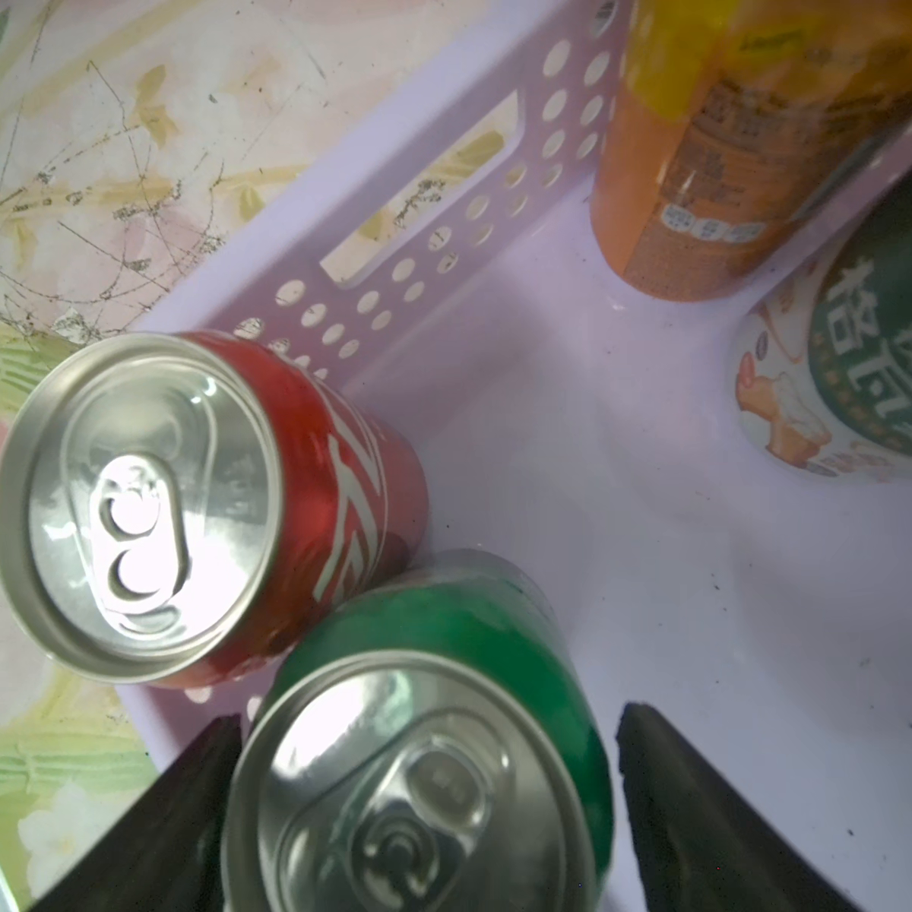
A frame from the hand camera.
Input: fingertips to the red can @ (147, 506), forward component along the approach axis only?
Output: ~11mm
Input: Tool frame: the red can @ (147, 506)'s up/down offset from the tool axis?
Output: Up: 40mm
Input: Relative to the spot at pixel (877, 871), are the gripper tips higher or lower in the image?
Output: Higher
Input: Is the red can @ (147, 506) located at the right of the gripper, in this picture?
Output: No
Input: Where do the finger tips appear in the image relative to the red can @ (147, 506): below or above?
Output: Below
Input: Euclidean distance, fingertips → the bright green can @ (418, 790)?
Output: ~20mm
